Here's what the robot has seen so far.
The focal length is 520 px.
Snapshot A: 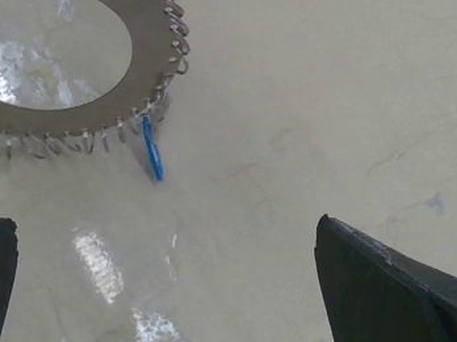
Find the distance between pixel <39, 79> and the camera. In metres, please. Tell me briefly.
Along the camera's viewing axis, pixel <39, 79> is 0.352 m out.
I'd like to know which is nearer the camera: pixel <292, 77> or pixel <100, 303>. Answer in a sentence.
Between pixel <292, 77> and pixel <100, 303>, the one more in the foreground is pixel <100, 303>.
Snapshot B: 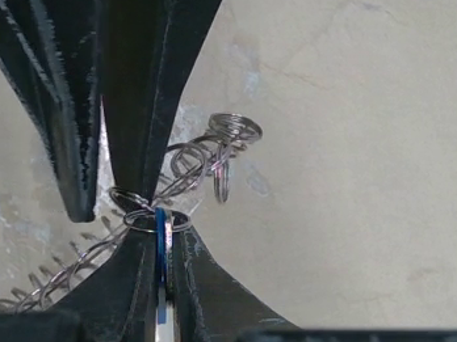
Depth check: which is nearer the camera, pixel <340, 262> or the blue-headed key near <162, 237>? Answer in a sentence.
Of pixel <340, 262> and the blue-headed key near <162, 237>, the shallower in depth is the blue-headed key near <162, 237>.
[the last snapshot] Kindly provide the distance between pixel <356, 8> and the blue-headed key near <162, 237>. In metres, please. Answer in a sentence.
From pixel <356, 8> to the blue-headed key near <162, 237> it is 0.377 m.
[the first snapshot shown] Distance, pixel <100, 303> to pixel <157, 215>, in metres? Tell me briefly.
The Euclidean distance from pixel <100, 303> to pixel <157, 215> measures 0.070 m.
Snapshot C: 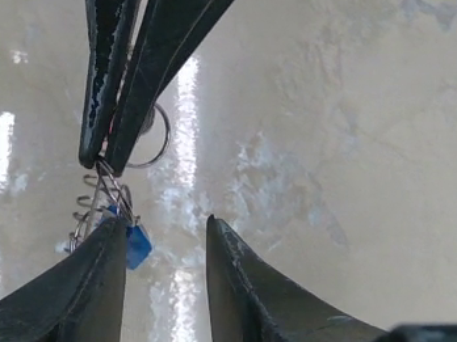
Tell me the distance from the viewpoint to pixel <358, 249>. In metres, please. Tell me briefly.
Pixel <358, 249> is at a depth of 0.438 m.
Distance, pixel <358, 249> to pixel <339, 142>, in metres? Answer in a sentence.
Measured in 3D, the distance from pixel <358, 249> to pixel <339, 142> is 0.093 m.
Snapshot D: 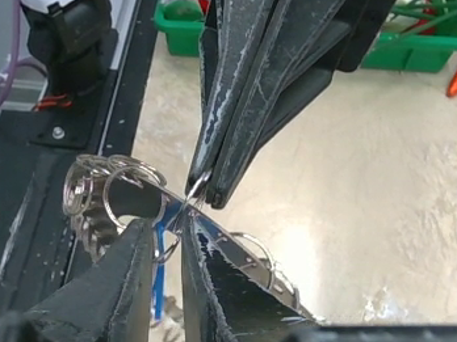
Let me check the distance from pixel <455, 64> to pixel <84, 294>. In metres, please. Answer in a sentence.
The real-world distance between pixel <455, 64> and pixel <84, 294> is approximately 0.684 m.
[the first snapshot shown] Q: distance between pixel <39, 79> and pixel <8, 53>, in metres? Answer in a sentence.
Taking depth into account, pixel <39, 79> and pixel <8, 53> are 0.029 m apart.
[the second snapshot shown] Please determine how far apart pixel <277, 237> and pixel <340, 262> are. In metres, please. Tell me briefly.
The estimated distance from pixel <340, 262> to pixel <277, 237> is 0.050 m.
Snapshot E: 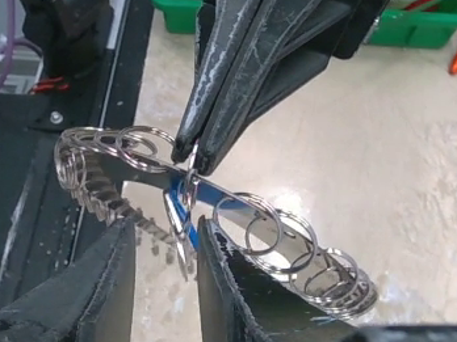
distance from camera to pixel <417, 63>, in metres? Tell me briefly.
The range from the camera to pixel <417, 63> is 0.647 m.
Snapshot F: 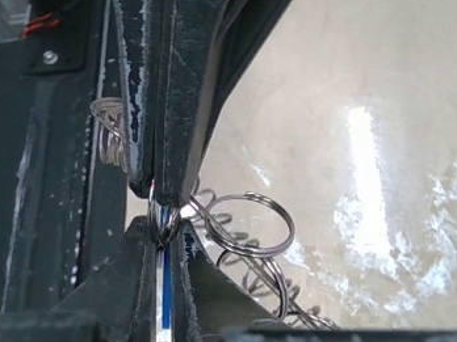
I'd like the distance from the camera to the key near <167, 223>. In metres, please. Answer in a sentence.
The key near <167, 223> lies at roughly 0.121 m from the camera.
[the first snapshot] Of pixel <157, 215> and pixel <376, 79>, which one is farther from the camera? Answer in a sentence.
Looking at pixel <376, 79> and pixel <157, 215>, the one further back is pixel <376, 79>.
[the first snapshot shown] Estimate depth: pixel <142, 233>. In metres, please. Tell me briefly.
The scene depth at pixel <142, 233> is 0.348 m.
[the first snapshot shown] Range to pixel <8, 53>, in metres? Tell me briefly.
From the lens, pixel <8, 53> is about 0.350 m away.
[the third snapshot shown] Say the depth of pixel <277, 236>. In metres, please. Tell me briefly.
In camera coordinates, pixel <277, 236> has a depth of 0.425 m.
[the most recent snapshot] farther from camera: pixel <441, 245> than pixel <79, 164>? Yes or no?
No.
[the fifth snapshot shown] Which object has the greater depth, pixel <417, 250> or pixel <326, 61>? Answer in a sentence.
Measured from the camera, the farther of pixel <417, 250> and pixel <326, 61> is pixel <417, 250>.
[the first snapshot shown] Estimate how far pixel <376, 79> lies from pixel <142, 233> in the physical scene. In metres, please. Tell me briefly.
Pixel <142, 233> and pixel <376, 79> are 0.235 m apart.
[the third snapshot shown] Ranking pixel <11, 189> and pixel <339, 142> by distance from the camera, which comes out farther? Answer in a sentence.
Comparing pixel <11, 189> with pixel <339, 142>, the object at greater depth is pixel <339, 142>.
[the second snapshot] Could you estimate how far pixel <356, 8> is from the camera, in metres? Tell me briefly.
Measured from the camera, pixel <356, 8> is 0.447 m away.
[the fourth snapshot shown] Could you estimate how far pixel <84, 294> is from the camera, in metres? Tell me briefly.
Pixel <84, 294> lies at roughly 0.087 m from the camera.
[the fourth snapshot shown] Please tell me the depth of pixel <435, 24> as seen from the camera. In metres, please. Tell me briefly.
The camera is separated from pixel <435, 24> by 0.643 m.
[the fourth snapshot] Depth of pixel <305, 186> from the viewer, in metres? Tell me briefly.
Pixel <305, 186> has a depth from the camera of 0.567 m.
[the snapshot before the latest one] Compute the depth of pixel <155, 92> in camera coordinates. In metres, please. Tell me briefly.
Pixel <155, 92> has a depth from the camera of 0.606 m.
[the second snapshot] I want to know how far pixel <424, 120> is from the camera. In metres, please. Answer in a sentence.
Seen from the camera, pixel <424, 120> lies at a depth of 0.438 m.
